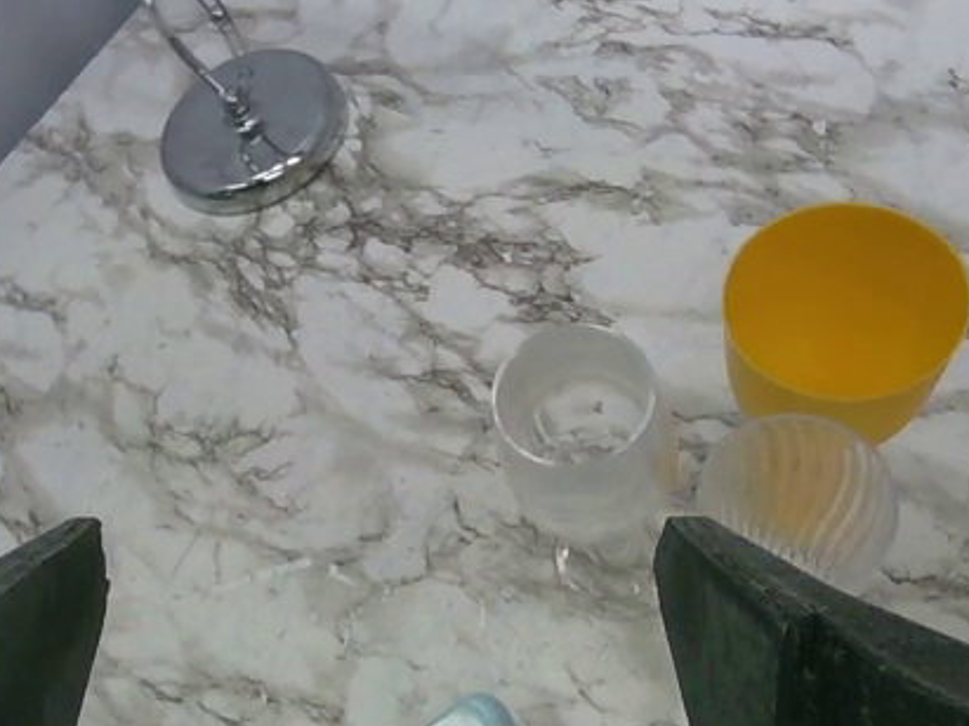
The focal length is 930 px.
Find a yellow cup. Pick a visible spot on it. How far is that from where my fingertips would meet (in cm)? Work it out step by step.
Where the fingertips would meet: at (381, 533), depth: about 14.9 cm
Yellow cup: at (847, 298), depth: about 36.1 cm
Ahead = object depth - fingertip depth = 36.1 - 14.9 = 21.2 cm
Right of the fingertips: about 17.2 cm
Down from the fingertips: about -6.6 cm
Total distance = sqrt(ahead^2 + right^2 + down^2) = sqrt(21.2^2 + 17.2^2 + (-6.6)^2) = 28.1 cm
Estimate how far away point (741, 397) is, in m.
0.364
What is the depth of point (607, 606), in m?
0.468
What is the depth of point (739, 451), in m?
0.278
